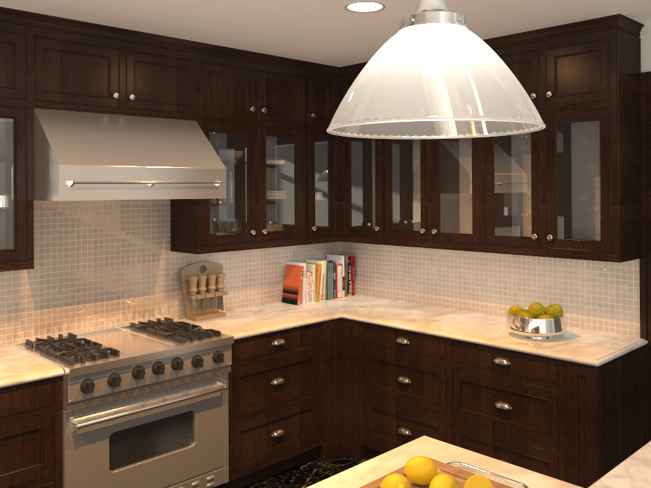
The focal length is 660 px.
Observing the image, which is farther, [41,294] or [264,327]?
[264,327]

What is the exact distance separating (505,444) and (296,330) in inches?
53.2

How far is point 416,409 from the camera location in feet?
12.9

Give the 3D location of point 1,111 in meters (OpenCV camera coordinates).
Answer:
(-1.54, -0.63, 3.09)

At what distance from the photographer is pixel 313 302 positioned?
4.73 m

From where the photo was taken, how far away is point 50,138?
3098mm

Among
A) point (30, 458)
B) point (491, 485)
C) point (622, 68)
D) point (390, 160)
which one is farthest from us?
point (390, 160)

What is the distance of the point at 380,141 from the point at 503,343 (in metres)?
1.62

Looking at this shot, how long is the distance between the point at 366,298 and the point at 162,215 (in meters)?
1.66

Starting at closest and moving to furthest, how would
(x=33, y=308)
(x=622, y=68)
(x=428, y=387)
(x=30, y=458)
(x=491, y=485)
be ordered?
(x=491, y=485) < (x=30, y=458) < (x=622, y=68) < (x=33, y=308) < (x=428, y=387)

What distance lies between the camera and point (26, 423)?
9.81 ft

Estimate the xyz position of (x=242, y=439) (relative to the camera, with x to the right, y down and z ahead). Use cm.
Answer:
(-47, 110, 385)

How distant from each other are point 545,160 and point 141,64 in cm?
229

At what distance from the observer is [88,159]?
10.3 ft

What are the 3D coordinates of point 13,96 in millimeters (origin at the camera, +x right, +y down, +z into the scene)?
(-1497, -710, 3120)

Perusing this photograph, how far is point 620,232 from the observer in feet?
10.9

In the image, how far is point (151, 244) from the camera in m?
4.02

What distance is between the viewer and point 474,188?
389 centimetres

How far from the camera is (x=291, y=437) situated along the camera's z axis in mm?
4113

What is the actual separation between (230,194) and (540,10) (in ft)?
6.78

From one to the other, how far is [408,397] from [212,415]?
1.15 m

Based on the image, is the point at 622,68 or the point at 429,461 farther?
the point at 622,68

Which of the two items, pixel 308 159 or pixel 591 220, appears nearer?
pixel 591 220
